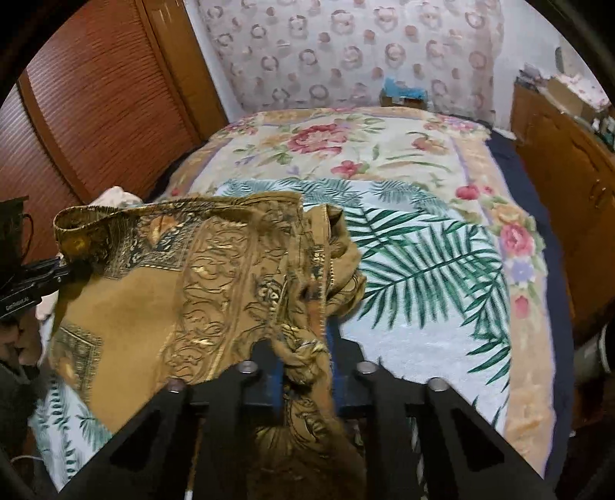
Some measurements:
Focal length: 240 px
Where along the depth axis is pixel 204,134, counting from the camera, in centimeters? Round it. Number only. 114
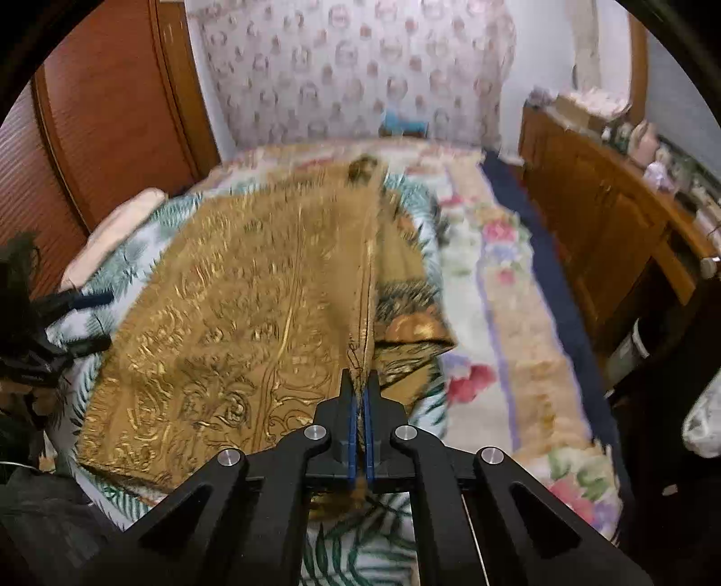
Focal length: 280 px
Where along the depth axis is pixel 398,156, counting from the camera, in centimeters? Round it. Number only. 119
